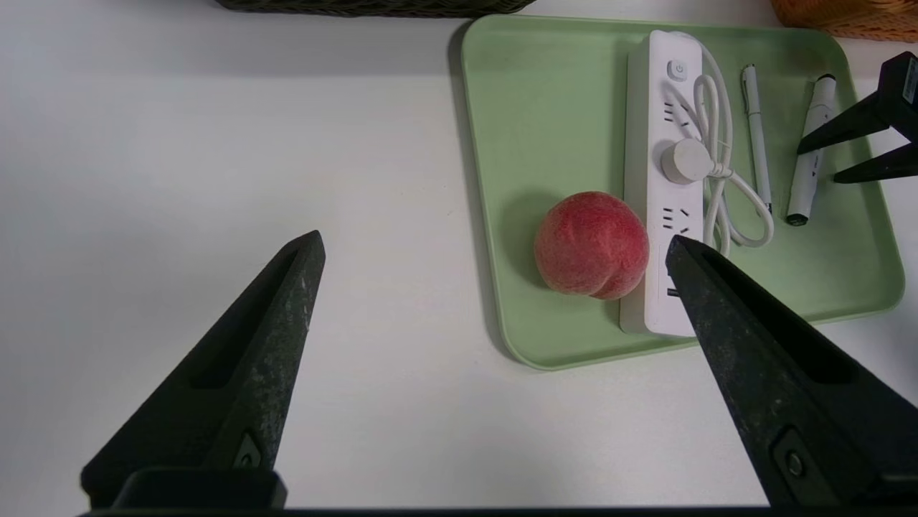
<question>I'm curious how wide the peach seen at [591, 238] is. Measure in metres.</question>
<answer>~0.069 metres</answer>
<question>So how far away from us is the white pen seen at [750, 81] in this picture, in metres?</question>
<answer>~0.406 metres</answer>
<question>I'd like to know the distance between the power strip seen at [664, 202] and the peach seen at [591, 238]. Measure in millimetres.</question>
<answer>~96 millimetres</answer>
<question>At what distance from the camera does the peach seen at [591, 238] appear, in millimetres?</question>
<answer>~274 millimetres</answer>
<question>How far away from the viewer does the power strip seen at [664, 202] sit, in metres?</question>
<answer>~0.334 metres</answer>
